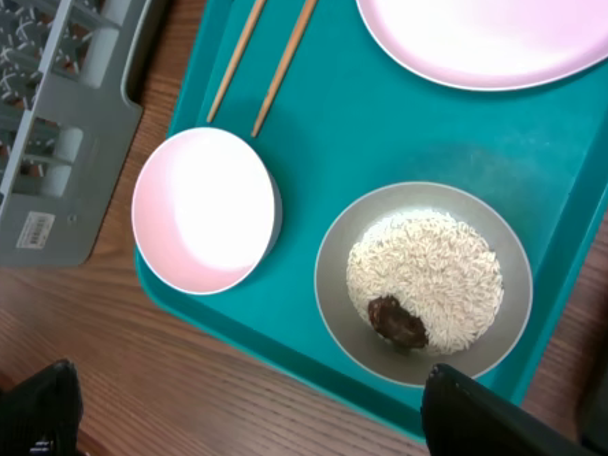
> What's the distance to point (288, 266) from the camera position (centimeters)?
34.1cm.
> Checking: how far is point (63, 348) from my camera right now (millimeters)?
417mm.
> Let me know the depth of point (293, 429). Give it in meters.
0.342m.
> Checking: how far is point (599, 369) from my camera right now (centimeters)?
27.8cm.
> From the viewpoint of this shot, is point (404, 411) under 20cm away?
No.
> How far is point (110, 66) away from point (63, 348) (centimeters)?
27.6cm.
